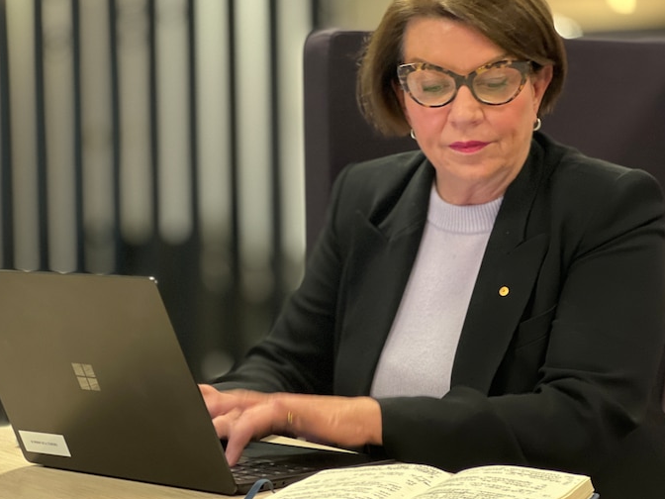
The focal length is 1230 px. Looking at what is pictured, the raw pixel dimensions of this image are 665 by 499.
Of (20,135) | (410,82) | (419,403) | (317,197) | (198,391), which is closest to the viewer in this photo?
(198,391)

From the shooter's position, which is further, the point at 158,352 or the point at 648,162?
the point at 648,162

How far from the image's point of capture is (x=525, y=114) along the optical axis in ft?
5.47

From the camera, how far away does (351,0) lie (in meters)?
4.79

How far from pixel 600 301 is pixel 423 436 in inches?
12.6

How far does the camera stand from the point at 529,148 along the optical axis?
174 cm

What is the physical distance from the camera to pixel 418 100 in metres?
1.69

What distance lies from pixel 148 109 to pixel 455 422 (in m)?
3.05

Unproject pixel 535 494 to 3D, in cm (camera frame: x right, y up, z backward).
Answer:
(17, -20, -101)

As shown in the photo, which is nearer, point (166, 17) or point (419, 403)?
point (419, 403)

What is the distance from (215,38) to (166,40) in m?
0.19

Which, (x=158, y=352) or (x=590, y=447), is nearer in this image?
(x=158, y=352)

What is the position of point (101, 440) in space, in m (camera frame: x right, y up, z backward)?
(-0.23, -0.19, -1.24)

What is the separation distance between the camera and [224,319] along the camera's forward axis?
443 cm

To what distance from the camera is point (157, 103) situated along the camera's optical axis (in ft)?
14.1

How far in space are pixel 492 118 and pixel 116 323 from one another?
2.29 feet

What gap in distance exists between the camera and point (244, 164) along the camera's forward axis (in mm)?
4475

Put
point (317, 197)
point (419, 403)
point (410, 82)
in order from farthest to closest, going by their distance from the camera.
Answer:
1. point (317, 197)
2. point (410, 82)
3. point (419, 403)

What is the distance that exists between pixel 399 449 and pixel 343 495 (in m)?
0.35

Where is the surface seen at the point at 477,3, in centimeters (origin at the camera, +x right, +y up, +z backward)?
(19, 33, -164)

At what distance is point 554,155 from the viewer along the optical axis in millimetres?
1742

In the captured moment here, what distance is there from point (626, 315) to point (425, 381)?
31 cm

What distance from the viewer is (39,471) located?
130cm
